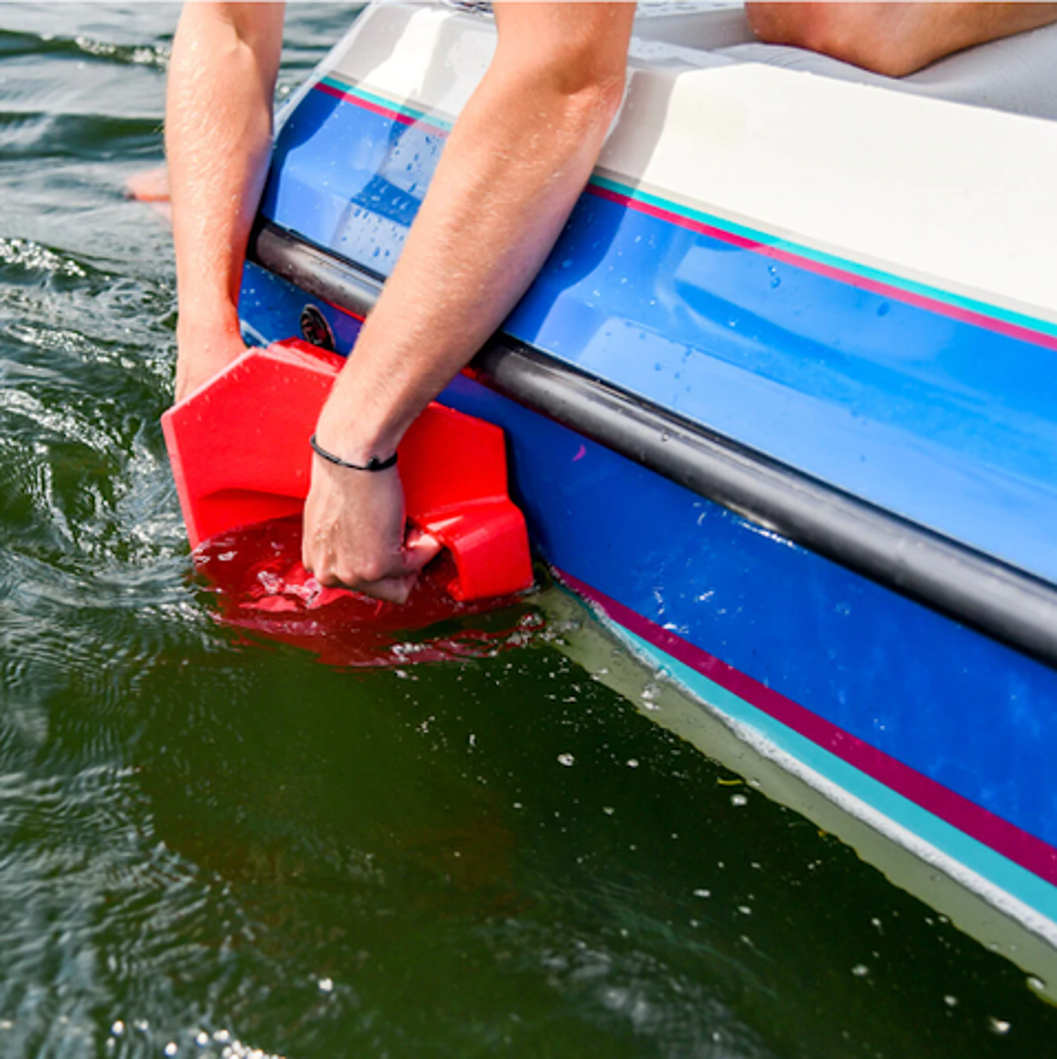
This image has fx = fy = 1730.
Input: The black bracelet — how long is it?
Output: 0.06 m
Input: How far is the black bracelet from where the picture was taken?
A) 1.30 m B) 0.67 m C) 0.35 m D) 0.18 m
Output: A) 1.30 m
